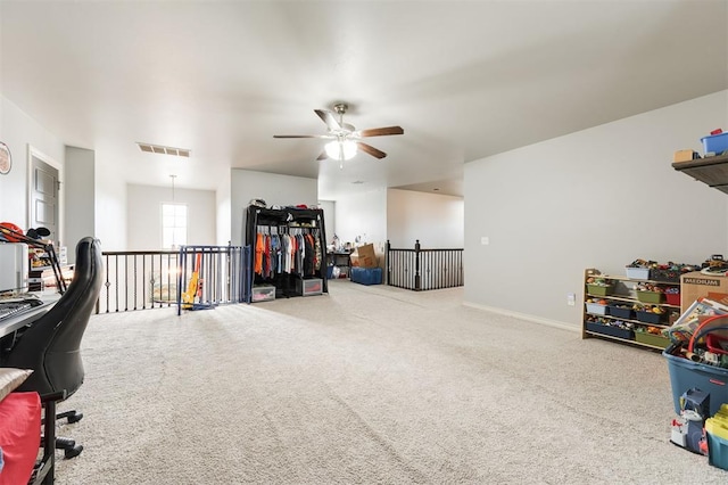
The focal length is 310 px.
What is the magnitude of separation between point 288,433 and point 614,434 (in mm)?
1945

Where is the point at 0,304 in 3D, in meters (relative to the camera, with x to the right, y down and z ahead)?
(-2.09, 0.36, 1.78)

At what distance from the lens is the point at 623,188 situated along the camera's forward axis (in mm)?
3592

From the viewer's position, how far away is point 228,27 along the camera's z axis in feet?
6.93

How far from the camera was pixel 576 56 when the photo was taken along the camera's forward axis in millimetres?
2410

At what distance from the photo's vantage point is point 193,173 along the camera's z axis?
22.4ft

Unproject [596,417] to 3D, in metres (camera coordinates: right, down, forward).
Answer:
(1.52, 1.14, 2.02)

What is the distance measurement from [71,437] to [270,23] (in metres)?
2.82

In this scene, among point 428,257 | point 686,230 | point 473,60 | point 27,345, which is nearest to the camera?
point 27,345

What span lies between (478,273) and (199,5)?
16.3ft

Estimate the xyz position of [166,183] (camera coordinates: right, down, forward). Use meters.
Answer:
(-5.30, -1.57, 8.30)

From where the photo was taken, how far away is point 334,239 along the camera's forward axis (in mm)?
9953

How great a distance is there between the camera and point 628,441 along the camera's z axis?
1784 mm

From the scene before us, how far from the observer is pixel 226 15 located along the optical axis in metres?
2.00

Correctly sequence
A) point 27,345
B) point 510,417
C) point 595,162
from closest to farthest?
point 27,345, point 510,417, point 595,162

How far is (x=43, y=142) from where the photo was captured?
396cm

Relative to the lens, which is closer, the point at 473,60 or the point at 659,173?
the point at 473,60

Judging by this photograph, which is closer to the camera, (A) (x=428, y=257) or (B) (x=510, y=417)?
(B) (x=510, y=417)

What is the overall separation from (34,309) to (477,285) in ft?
17.3

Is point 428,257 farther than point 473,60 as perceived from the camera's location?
Yes

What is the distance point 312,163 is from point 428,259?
3.71m

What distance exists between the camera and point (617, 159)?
12.0 ft

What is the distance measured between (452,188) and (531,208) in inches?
153
